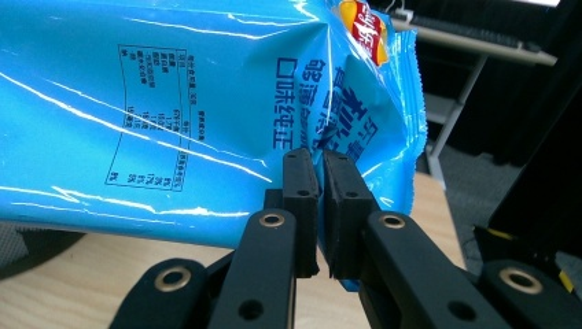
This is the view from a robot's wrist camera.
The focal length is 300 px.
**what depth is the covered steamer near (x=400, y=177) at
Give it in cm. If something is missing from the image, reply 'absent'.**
absent

**What distance separates the spot at pixel (x=439, y=155) from the camera, in cm?**
Looks like 194 centimetres.

**Give a pixel on the blue crisp bag, and its distance along the optical axis in cm. If something is missing from the image, reply 'absent'.**
(x=206, y=108), 13 centimetres

**Camera distance of the spot at pixel (x=431, y=59), in cm?**
162 centimetres from the camera.

